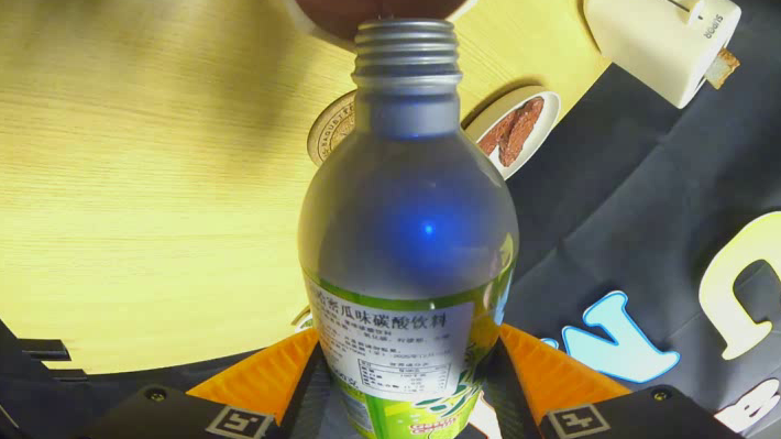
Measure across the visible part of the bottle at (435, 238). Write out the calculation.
Actual span ≈ 5.8 cm
Edge pixels: (302, 209), (515, 256)
Span in pixels = √((515 - 302)² + (256 - 209)²) = 218 px
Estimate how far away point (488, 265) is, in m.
0.087
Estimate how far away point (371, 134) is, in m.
0.089
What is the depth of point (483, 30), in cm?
30.6
